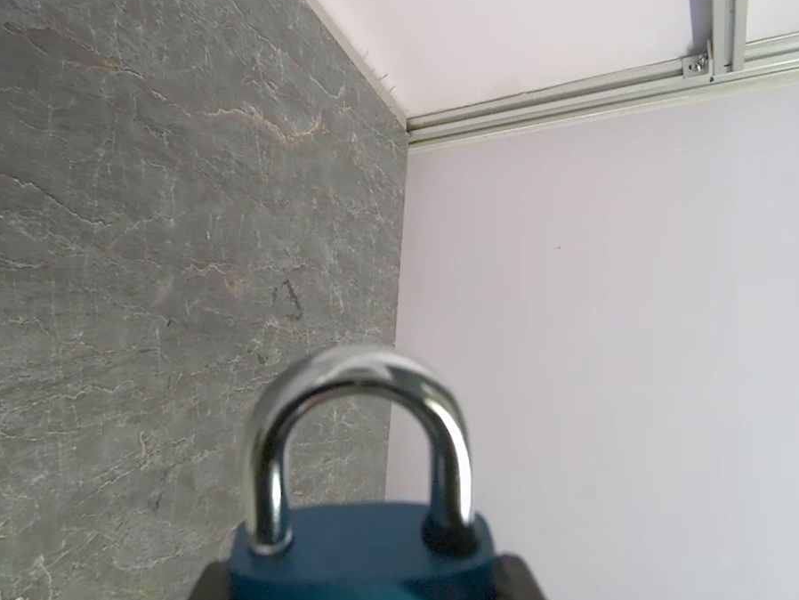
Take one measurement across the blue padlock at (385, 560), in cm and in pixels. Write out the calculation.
True size ~ 3.5 cm
Edge pixels: (230, 560), (492, 560)
Size in the image = 492 - 230 = 262 px
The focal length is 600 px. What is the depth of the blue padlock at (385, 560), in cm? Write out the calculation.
Depth = focal length * true size / size in the image = 600 * 3.5 / 262 = 8.0 cm
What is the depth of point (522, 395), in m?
0.710
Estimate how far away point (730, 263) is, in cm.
65.3
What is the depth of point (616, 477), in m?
0.645
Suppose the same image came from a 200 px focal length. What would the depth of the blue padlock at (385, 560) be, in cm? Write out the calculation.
Depth = focal length * true size / size in the image = 200 * 3.5 / 262 = 2.7 cm
